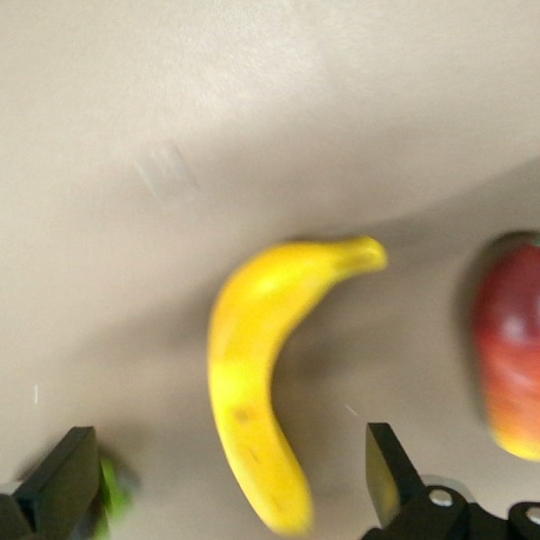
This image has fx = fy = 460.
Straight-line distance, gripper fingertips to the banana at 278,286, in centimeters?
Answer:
7.5 centimeters
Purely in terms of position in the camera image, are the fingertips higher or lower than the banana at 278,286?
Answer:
lower
